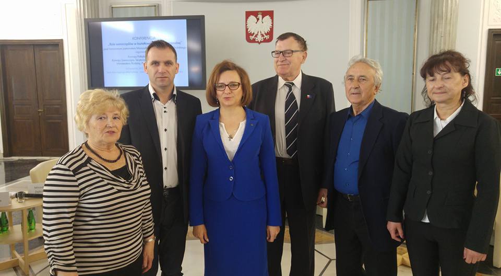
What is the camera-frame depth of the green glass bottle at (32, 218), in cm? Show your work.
Opposite edges: (31, 208), (31, 231)
Real span parallel to the image plane: about 22.7 cm
Span in pixels = 231 - 208 = 23 px
Focal length: about 350 px
Depth = focal length * real span / span in pixels = 350 * 22.7 / 23 = 345.4 cm
